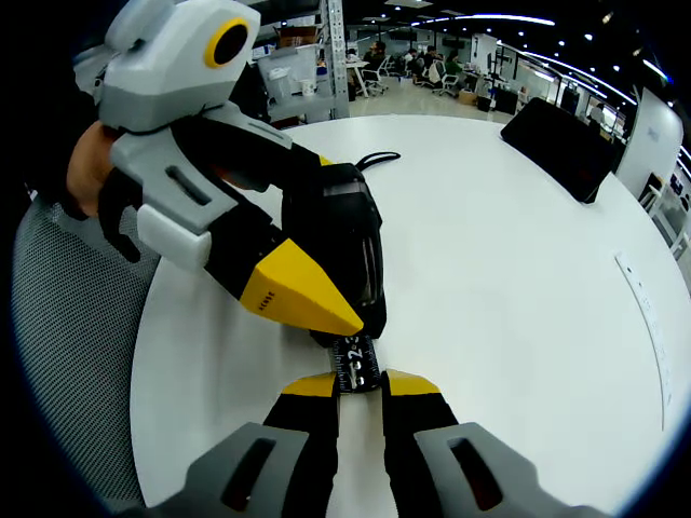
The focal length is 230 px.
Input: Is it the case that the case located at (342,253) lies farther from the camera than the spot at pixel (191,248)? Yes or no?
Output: yes
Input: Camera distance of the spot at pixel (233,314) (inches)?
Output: 6.1 in
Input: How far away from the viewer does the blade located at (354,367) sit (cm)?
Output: 11.1 cm
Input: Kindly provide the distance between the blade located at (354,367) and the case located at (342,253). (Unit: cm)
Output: 6.0 cm
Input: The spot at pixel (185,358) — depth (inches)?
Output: 5.2 in
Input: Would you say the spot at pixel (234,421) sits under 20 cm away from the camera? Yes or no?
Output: yes
